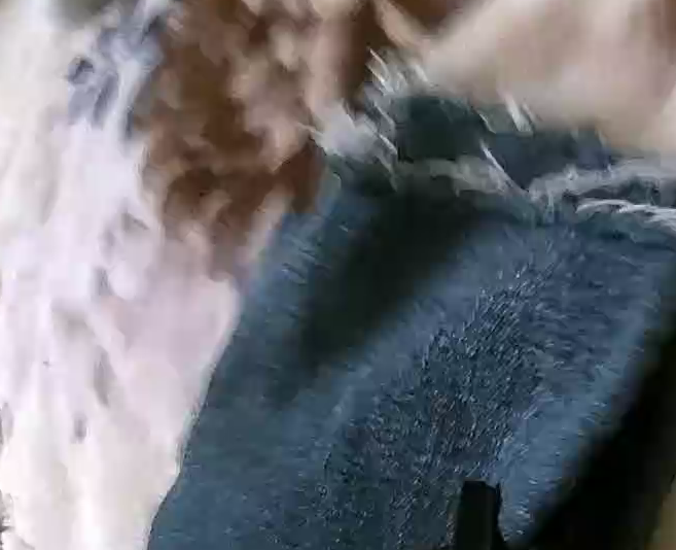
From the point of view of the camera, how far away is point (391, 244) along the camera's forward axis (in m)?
0.136

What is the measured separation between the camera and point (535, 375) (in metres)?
0.103

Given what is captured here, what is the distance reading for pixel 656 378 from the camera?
3.69 inches

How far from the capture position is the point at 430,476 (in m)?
0.111

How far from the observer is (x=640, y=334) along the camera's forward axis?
3.65 inches

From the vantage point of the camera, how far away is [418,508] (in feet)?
0.364

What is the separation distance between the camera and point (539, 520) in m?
0.091

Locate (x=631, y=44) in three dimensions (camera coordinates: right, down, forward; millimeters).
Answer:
(60, -51, 120)

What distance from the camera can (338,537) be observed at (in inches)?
4.70

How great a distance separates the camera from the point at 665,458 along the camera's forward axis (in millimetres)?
92
